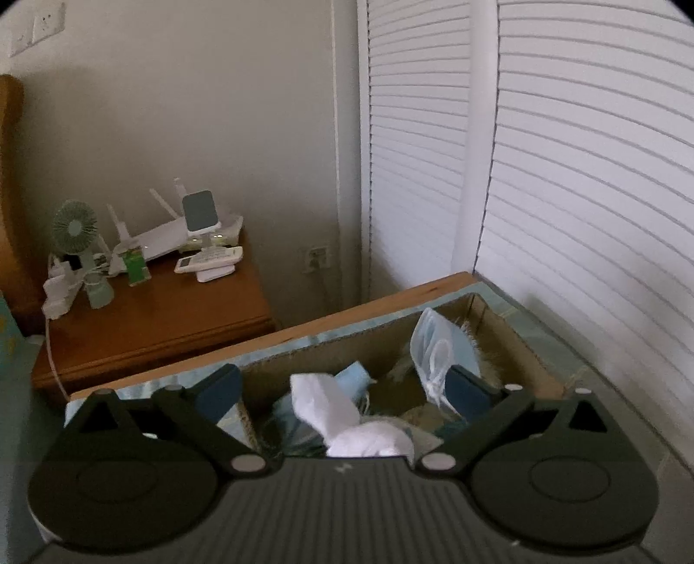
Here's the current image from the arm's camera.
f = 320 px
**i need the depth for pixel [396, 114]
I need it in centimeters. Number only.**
61.1

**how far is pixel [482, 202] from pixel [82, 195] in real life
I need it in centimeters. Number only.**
85.4

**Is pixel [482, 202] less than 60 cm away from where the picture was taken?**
yes

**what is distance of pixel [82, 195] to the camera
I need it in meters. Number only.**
0.580

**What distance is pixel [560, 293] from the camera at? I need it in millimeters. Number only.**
335

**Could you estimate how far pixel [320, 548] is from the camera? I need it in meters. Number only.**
0.038

